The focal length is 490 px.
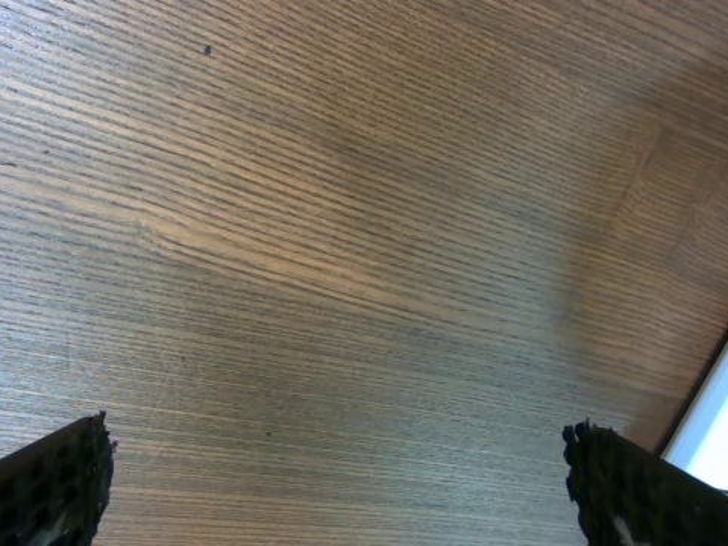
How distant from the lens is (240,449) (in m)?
0.18

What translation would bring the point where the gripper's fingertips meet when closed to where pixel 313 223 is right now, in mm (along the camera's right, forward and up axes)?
(-14, 68, 50)

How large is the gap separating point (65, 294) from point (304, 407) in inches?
3.54

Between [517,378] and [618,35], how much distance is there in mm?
131

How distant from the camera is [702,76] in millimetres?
179

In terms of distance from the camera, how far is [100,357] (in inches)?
6.33

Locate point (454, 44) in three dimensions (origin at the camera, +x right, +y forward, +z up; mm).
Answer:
(28, 155, 72)

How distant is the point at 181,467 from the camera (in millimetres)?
181

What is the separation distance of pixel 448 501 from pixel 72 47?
217 mm

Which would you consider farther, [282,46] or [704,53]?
[704,53]

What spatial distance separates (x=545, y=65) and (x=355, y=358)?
12.0 centimetres

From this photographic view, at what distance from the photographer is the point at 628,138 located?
0.18 meters

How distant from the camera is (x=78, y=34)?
0.430ft

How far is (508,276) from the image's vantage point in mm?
187

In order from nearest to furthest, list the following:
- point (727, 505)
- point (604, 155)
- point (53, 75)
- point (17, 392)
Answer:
point (727, 505) < point (53, 75) < point (17, 392) < point (604, 155)

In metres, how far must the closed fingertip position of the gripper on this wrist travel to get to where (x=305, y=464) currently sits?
0.11

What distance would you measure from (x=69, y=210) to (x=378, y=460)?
145 millimetres

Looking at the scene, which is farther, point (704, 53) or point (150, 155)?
point (704, 53)

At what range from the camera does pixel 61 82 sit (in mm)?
134

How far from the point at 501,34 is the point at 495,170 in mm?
43

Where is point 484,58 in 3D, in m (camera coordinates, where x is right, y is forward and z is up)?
(0.039, 0.159, 0.069)

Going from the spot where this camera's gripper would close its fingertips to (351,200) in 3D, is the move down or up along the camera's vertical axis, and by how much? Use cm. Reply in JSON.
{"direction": "up", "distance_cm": 5.8}

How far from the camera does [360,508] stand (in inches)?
8.15

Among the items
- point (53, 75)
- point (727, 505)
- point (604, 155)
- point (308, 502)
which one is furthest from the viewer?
point (308, 502)

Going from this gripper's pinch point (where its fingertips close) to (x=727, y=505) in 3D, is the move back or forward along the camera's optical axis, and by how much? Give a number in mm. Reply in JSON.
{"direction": "back", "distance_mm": 30}

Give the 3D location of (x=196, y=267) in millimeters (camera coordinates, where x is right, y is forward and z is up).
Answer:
(-55, 159, 2)

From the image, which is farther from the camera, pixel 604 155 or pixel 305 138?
pixel 604 155
